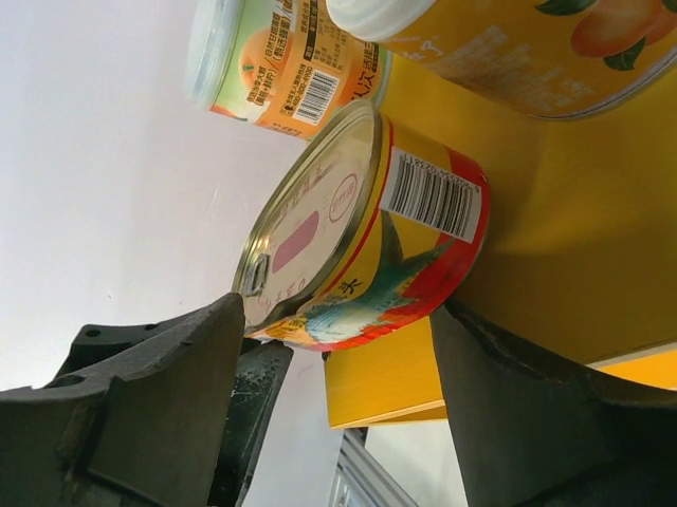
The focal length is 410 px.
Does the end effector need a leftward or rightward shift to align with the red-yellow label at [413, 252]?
right
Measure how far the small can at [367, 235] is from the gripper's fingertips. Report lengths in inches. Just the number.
2.0
